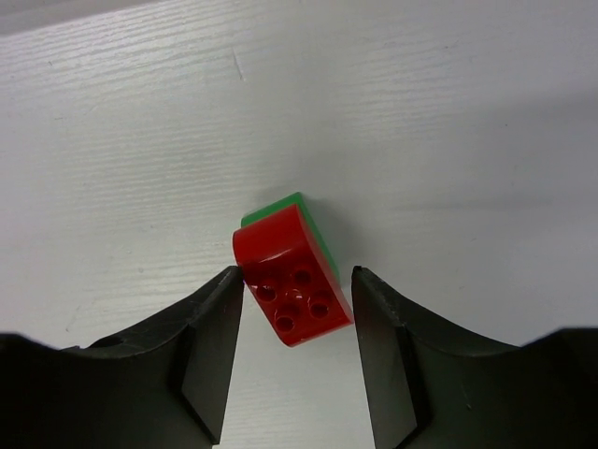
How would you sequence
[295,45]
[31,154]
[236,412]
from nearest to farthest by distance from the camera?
[295,45], [31,154], [236,412]

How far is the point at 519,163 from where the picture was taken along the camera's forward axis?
16.6 centimetres

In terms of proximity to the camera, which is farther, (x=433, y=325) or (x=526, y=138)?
(x=526, y=138)

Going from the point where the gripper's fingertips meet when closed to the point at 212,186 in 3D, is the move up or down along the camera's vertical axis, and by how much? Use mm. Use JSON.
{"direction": "up", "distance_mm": 38}

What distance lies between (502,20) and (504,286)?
0.405ft

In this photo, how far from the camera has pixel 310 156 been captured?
0.170 m

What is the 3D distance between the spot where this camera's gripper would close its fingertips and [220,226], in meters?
0.054

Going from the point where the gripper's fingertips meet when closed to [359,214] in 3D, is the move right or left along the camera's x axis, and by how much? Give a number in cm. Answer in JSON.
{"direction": "right", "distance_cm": 3.1}

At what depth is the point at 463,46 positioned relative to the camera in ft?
0.497

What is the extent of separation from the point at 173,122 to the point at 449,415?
0.513 ft

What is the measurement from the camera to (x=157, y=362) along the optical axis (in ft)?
0.210

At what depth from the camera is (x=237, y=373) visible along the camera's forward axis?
0.213 meters

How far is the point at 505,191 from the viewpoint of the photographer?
171 millimetres

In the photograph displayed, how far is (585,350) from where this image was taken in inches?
1.27

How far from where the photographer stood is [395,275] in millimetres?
187

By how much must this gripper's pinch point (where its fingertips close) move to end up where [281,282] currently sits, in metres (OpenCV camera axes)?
(-0.006, 0.003, 0.000)

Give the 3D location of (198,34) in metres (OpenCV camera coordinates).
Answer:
(-0.041, -0.080, 0.155)

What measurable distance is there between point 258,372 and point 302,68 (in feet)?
0.538

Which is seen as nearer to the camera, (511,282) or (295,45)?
(295,45)

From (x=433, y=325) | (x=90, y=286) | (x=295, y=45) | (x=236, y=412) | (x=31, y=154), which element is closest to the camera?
(x=433, y=325)

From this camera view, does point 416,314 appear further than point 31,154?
No

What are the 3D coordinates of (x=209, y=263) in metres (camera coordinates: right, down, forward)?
(-0.044, 0.021, 0.190)

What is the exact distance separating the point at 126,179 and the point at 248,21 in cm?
9.2

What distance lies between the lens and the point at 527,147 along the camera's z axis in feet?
0.537

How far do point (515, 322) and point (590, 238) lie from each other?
5.5 centimetres

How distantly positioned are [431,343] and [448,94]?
0.125 meters

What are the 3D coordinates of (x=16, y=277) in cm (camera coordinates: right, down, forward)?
(-15.3, 3.0, 19.9)
